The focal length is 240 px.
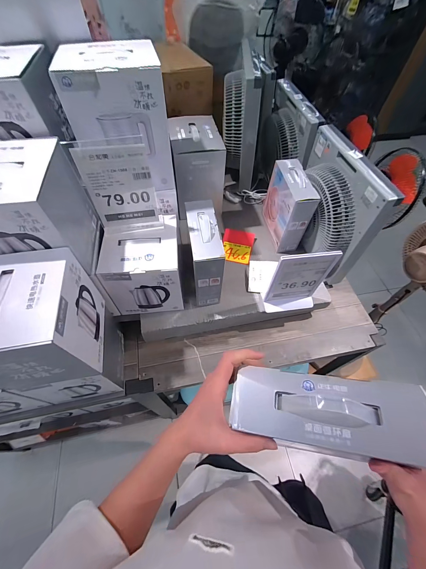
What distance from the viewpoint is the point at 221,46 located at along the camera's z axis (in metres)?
0.90

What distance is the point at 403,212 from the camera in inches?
37.05

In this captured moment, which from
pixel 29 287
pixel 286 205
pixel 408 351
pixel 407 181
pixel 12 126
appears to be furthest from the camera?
pixel 408 351

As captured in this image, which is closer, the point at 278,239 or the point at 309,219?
the point at 309,219

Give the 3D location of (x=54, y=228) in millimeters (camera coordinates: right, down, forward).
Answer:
(-277, -98, 419)

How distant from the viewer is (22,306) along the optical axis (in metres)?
0.38

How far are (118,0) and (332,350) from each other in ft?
4.50

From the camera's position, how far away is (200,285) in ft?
2.10

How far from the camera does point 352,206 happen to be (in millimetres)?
674

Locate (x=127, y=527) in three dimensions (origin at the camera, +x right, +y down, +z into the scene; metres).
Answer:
(-0.116, 0.326, 0.324)

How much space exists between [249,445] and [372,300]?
1.18 meters

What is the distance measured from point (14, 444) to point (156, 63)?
1579 millimetres

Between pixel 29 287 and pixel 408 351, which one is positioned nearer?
pixel 29 287

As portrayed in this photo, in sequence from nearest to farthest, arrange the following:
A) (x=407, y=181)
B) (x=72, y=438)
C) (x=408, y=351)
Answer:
(x=407, y=181), (x=72, y=438), (x=408, y=351)

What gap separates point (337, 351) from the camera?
787mm

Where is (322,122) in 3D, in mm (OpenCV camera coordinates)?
(342, -505, 749)

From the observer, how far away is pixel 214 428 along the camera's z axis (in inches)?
11.66

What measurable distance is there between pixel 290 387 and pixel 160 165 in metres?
0.55

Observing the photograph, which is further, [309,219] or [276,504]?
[309,219]

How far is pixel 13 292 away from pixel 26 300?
1.14 inches

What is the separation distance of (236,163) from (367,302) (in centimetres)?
92.8

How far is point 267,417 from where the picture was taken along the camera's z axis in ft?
0.92

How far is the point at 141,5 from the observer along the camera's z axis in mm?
830
